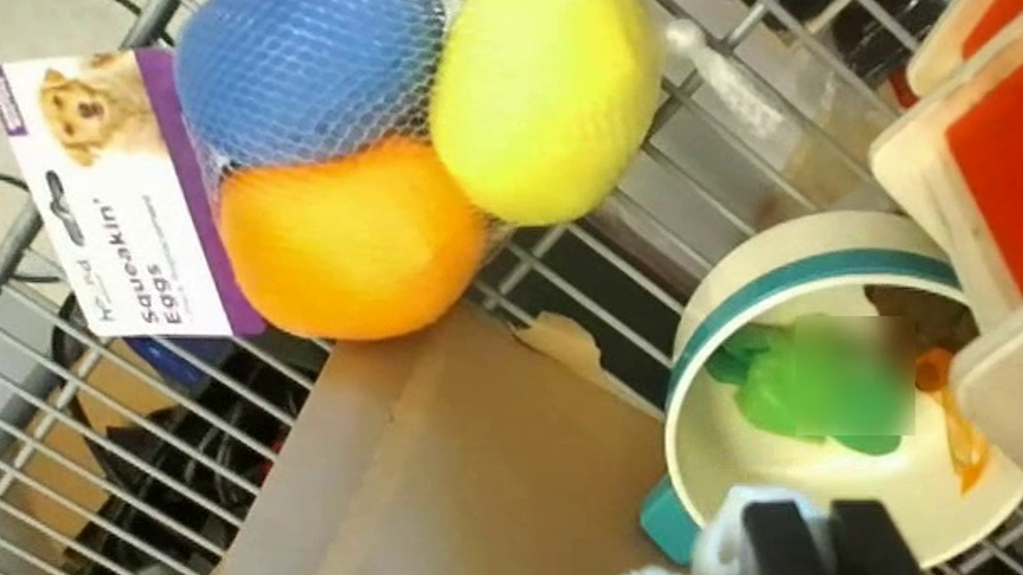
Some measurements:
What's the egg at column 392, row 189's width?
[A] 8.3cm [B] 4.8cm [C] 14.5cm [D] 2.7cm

A

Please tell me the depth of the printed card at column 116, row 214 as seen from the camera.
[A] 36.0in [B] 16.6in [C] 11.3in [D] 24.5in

B

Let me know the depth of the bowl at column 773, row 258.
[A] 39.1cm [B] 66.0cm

A

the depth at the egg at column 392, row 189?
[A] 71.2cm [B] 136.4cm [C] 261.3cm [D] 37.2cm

D

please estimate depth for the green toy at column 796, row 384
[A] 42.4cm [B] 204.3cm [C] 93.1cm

A

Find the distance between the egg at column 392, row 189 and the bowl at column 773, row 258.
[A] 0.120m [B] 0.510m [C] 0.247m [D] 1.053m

A

